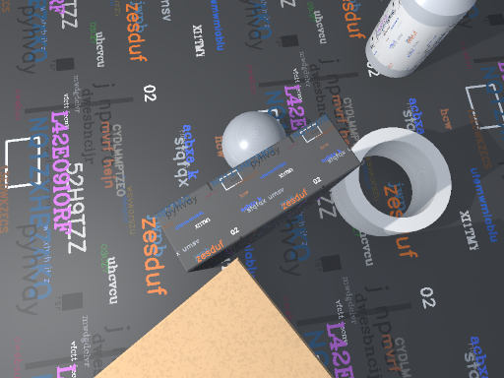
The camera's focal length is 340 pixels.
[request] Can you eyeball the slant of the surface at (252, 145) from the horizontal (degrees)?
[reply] 22 deg
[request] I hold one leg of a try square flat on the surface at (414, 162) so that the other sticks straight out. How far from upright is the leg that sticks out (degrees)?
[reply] 90 deg
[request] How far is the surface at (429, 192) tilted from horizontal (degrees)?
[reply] 90 deg
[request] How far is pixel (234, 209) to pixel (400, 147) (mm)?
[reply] 234 mm
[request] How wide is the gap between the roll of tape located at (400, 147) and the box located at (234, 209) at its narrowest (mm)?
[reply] 35 mm
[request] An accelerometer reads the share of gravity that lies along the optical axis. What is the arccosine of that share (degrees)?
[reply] 12 deg
